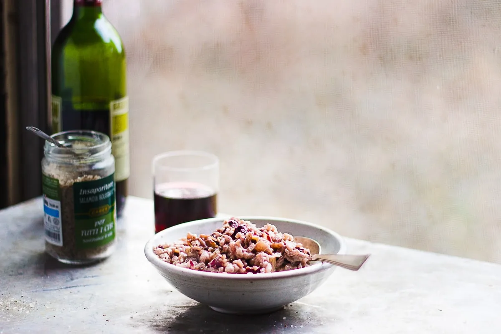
Input: Taking depth into account, what's the distance between the drinking glass located at column 184, row 186 and the white ceramic bowl located at column 246, row 284?
Output: approx. 243 mm
Input: Range to the drinking glass?
Output: approx. 932 mm
Input: Give the depth of the white ceramic bowl relative to the camera.
Output: approx. 707 mm
Input: Pixel column 283, row 42 or the glass jar with seasoning, which one's closer?
Output: the glass jar with seasoning
Input: At what distance from the camera does pixel column 298, row 29 appear?
Output: approx. 1011 mm
Input: Judging from the image, how far is pixel column 347, row 42 from the glass jar with seasoning located at column 79, row 197?
Output: approx. 333 mm
Input: If I'm looking through this camera, how far away is pixel column 347, row 42?
Output: approx. 990 mm
Input: Pixel column 436, row 123 closer than 400 mm to the lens?
Output: no
